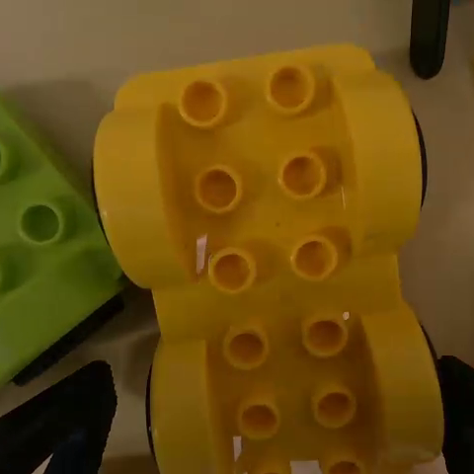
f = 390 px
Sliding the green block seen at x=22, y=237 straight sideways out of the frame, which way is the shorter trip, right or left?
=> left
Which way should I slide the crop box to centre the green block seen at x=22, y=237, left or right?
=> left
